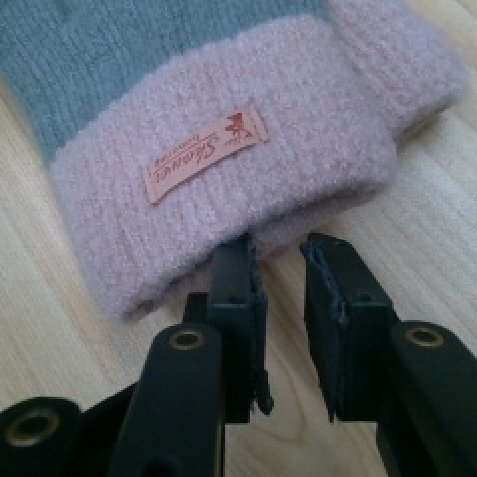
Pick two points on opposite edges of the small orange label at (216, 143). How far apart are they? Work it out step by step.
Real size ≈ 3.4 cm
Edge pixels: (145, 184), (261, 118)
Apparent size = √((261 − 145)² + (184 − 118)²) = 133 px
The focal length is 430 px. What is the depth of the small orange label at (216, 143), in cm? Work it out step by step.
Distance from the camera = focal length × real size / apparent size = 430 × 3.4 / 133 = 11.0 cm
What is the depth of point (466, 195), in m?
0.125
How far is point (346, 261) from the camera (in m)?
0.087
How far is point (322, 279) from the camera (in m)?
0.084
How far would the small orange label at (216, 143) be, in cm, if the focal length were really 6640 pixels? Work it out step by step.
Distance from the camera = focal length × real size / apparent size = 6640 × 3.4 / 133 = 169.7 cm
